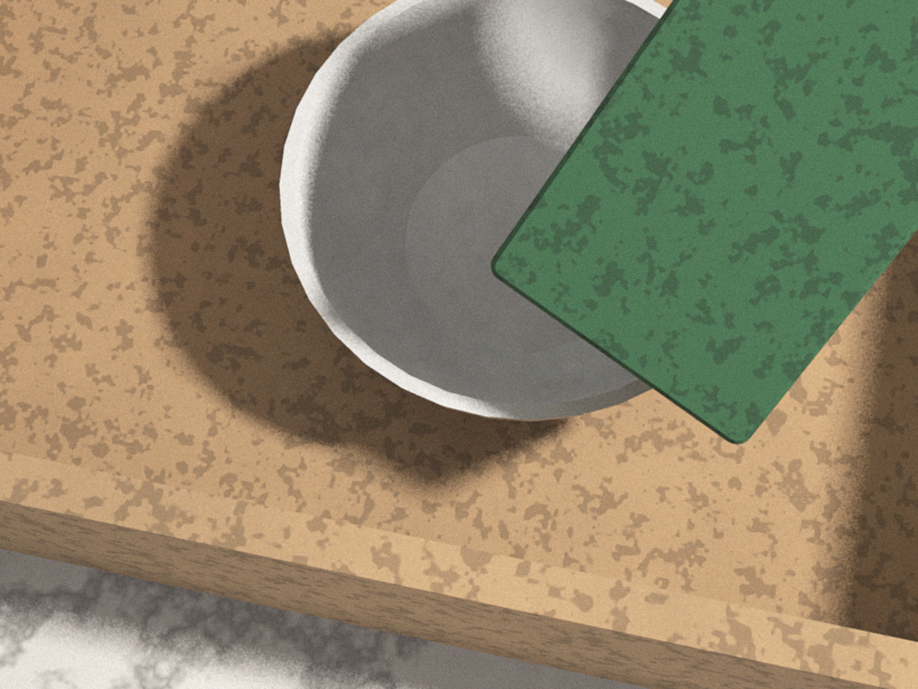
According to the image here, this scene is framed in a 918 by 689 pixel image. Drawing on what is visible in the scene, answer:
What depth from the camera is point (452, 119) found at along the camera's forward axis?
1.088ft

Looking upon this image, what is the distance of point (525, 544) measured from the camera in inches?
12.15

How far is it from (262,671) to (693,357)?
121 millimetres

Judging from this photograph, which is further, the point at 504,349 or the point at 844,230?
the point at 504,349

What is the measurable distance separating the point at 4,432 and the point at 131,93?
0.289ft

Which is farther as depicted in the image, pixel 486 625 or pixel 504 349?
pixel 504 349

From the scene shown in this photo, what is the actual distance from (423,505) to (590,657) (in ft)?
0.19

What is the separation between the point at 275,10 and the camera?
352 mm

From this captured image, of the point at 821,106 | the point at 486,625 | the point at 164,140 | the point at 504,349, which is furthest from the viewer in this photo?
the point at 164,140

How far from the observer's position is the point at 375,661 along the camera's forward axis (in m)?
0.30

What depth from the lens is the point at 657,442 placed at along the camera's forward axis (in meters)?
0.32

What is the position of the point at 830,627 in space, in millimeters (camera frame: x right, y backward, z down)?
(61, -231, 46)

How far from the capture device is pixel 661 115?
24.0 cm

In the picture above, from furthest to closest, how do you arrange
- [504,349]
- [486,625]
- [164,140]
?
[164,140] → [504,349] → [486,625]

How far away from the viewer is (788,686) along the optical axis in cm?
25.1

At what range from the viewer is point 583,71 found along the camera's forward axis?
32.7 centimetres

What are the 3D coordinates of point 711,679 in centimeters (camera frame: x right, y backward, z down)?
(4.7, -26.5, 6.3)

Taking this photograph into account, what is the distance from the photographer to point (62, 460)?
316 millimetres

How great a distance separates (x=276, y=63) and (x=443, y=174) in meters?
0.05

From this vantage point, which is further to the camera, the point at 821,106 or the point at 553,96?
the point at 553,96

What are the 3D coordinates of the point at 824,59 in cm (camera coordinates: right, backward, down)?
(6.0, -23.4, -4.7)

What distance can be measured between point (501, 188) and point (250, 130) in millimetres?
63

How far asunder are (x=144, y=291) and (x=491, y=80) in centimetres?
9.4
